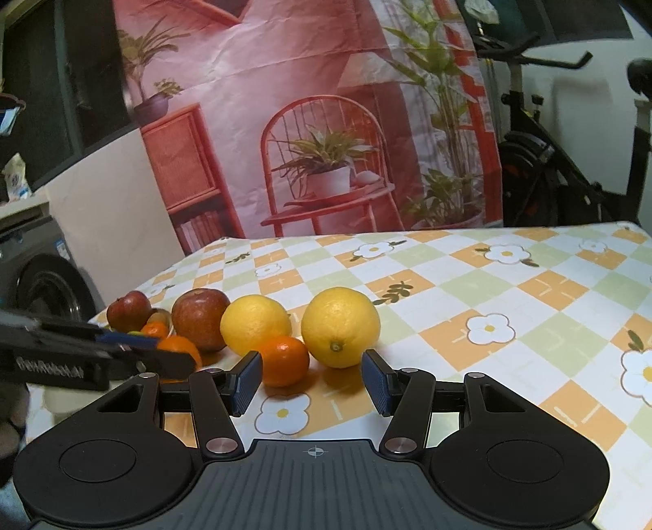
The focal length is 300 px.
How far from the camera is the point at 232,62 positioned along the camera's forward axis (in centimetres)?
71.5

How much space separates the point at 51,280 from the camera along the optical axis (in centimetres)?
90.4

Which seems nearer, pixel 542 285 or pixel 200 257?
pixel 542 285

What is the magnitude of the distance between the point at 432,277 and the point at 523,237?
15.6 cm

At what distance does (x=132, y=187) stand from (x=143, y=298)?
3.296 feet

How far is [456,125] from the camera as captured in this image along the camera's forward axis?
906 mm

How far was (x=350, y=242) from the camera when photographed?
461mm

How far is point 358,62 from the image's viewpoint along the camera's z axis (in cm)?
77.6

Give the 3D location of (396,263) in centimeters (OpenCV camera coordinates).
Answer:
(10.0, -2.6, 34.9)

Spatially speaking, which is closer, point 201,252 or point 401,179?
point 201,252

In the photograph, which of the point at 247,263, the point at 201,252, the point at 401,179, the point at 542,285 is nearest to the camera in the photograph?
the point at 542,285

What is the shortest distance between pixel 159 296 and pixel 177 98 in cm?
65.0

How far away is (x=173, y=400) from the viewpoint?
0.09m

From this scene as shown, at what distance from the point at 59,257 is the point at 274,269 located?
3.637ft

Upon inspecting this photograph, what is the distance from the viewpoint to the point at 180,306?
264 millimetres

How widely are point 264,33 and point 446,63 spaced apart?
64.2 centimetres

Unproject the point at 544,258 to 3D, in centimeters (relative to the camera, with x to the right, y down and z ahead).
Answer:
(24.9, -2.8, 25.5)

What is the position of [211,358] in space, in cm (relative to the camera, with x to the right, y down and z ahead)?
(-9.5, 6.9, 26.9)

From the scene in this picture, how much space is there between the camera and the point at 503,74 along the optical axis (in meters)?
0.83

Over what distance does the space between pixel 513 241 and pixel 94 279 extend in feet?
4.96

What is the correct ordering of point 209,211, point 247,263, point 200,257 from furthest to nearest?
1. point 209,211
2. point 200,257
3. point 247,263

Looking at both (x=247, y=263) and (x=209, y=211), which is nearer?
(x=247, y=263)

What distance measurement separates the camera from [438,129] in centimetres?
90.6
